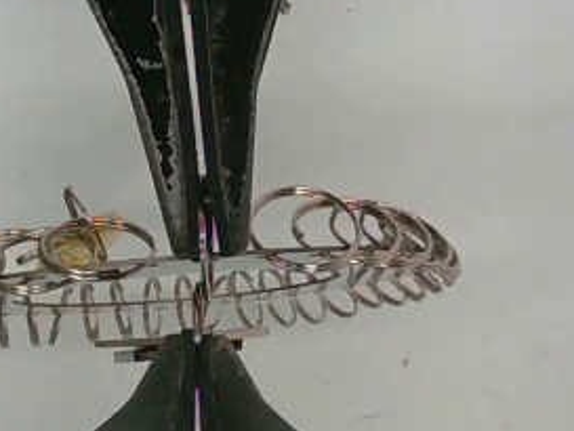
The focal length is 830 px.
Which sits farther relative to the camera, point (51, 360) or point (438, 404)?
point (438, 404)

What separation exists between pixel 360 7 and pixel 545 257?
174mm

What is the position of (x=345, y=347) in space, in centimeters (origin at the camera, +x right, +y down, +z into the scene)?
(2.9, 6.9, 42.6)

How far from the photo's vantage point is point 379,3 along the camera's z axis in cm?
46.4

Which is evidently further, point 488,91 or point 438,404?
point 488,91

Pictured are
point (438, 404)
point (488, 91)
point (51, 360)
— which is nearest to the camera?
point (51, 360)

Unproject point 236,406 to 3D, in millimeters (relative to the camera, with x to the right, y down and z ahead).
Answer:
(-7, 24, 104)

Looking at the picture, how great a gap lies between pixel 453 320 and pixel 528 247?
2.56 inches

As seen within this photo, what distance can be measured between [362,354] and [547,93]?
0.632ft

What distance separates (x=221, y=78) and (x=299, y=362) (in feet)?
1.00

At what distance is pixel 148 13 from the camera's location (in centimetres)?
11.7

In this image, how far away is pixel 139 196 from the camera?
15.67 inches

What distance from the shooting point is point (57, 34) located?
1.300ft

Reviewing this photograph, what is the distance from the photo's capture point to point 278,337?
0.41 m

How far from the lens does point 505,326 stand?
463mm

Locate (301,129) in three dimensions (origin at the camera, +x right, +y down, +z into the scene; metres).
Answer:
(0.007, -0.045, 0.436)

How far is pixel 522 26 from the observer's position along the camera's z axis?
497mm

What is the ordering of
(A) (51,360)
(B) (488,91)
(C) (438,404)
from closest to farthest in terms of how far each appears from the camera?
(A) (51,360), (C) (438,404), (B) (488,91)

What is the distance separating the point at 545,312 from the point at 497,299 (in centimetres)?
3.2

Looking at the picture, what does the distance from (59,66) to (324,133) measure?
0.461 ft

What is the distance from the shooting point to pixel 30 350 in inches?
14.59

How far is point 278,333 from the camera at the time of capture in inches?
16.27
